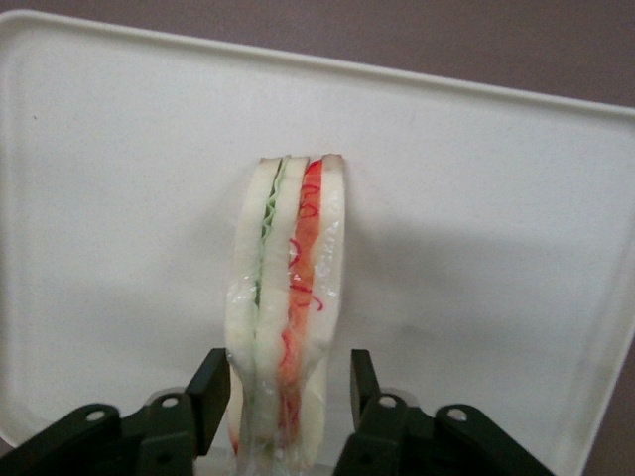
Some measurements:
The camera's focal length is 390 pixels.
Operator: For this image, determine the depth of the tray at 476,217. Report lengths in cm. Reply in plain English.
Robot: The z-distance from the camera to the tray at 476,217 is 21.3 centimeters.
Operator: From the camera, how far is the surface at 249,294 in cm? Reply in plain English.
Robot: The distance from the camera to the surface at 249,294 comes out to 15.2 centimeters.
Operator: What's the z-distance of the surface at 538,232 from the camera in cm? Reply in plain English.
Robot: Measured from the camera, the surface at 538,232 is 21.4 centimeters away.
Operator: Camera distance of the sandwich at 288,258 in cm? Reply in plain English.
Robot: The sandwich at 288,258 lies at roughly 15.6 centimeters from the camera.
Operator: How far is the tray at 476,217 away from the surface at 497,402 in cm? Reply in plain English.
Robot: As the crow flies, the tray at 476,217 to the surface at 497,402 is 11.8 centimeters.
